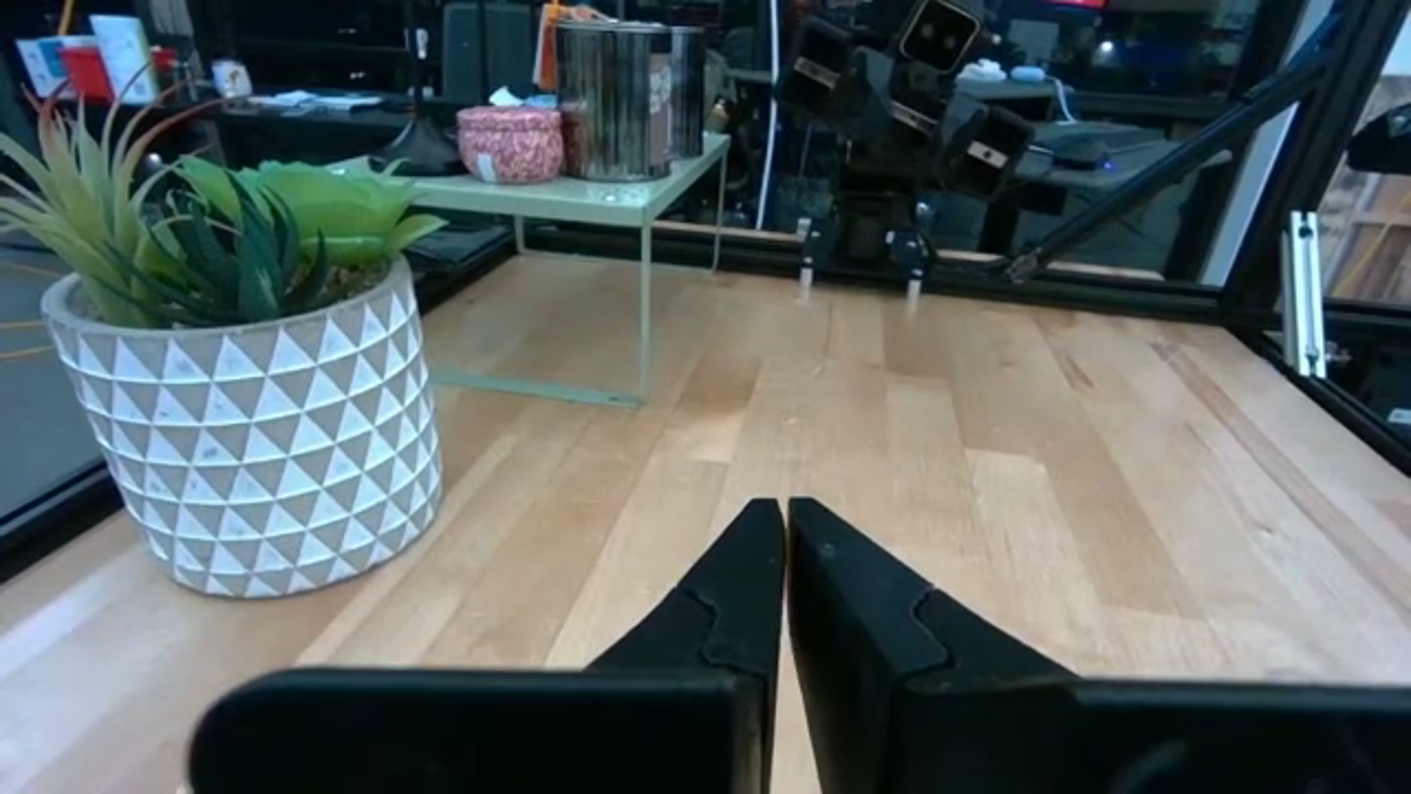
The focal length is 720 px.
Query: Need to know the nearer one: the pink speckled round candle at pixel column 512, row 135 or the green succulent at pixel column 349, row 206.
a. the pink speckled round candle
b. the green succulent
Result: b.
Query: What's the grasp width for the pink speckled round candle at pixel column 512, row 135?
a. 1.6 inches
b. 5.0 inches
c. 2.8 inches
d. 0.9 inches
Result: a.
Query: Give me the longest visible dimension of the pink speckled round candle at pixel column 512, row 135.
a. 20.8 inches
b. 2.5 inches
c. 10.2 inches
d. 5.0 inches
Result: b.
